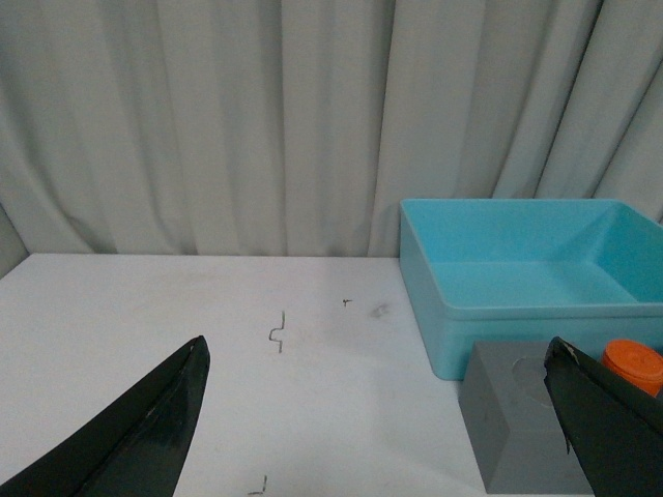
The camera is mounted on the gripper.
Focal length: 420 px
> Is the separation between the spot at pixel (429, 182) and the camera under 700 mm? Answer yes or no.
Yes
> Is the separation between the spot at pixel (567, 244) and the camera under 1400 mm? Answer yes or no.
Yes
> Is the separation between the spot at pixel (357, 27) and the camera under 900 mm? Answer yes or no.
Yes
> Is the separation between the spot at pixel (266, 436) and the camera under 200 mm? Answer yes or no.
No
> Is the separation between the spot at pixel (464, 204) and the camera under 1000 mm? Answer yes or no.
Yes
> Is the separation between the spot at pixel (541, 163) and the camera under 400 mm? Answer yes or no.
No
